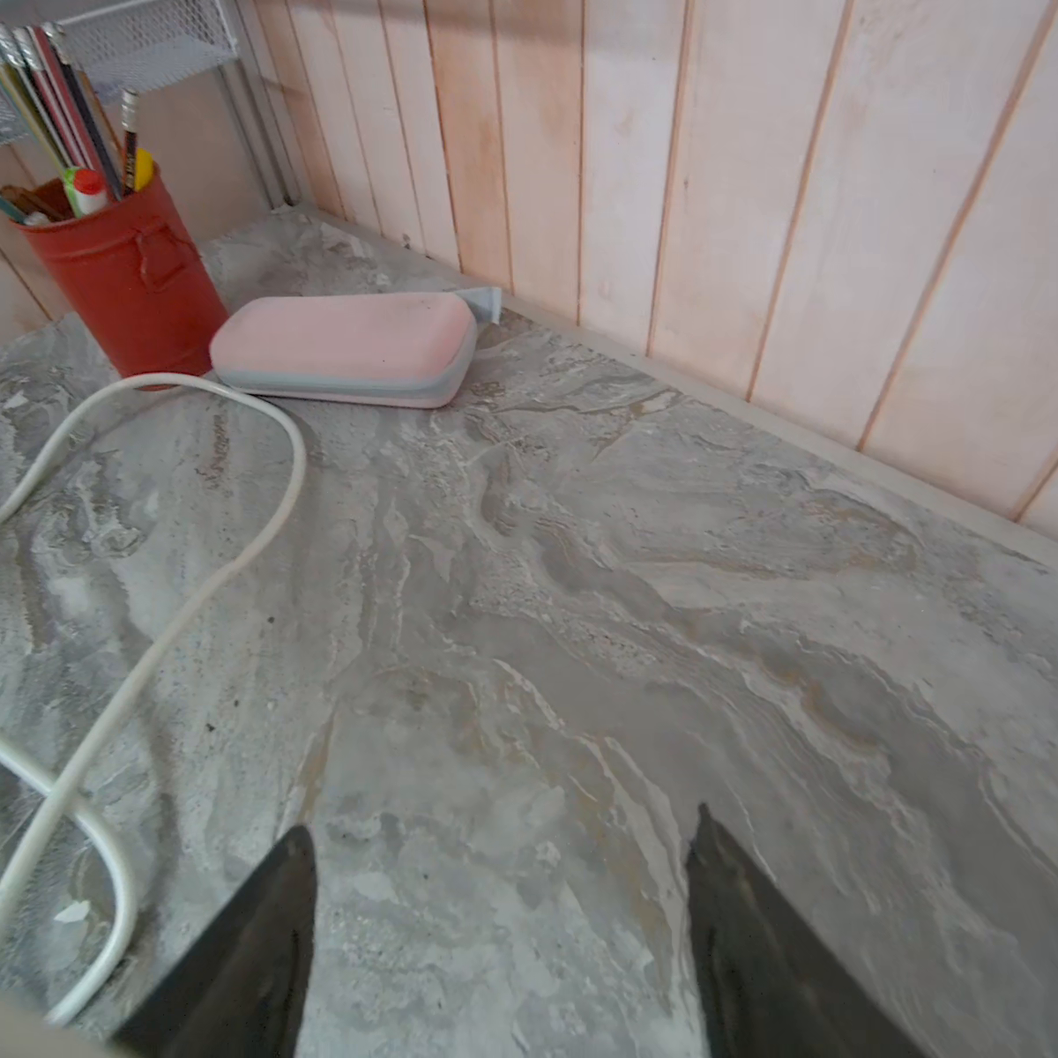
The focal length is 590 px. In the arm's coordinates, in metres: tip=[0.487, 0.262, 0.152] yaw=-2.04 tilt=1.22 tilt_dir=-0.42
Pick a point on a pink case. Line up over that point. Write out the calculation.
Pink case: at (350, 346)
Spot straight below the gripper: (563, 986)
Offset right in the picture ≈ -0.113 m
Offset up in the picture ≈ 0.297 m
Picture right, in the arm's axes = (cos(yaw), sin(yaw)) = (cos(-2.04), sin(-2.04)) = (-0.452, -0.892)
Picture up, in the arm's axes = (-sin(yaw), cos(yaw)) = (0.892, -0.452)
Move = offset right × picture right + offset up × picture up = -0.113 × (-0.452, -0.892) + 0.297 × (0.892, -0.452) = (0.316, -0.033) m
Goal = tip + move = (0.487, 0.262) + (0.316, -0.033) = (0.803, 0.229) m
Length of the move = √(0.316² + (-0.033)²) = 0.318 m
Lined up already (within 0.02 m)? 0.318 ≥ 0.02, so no
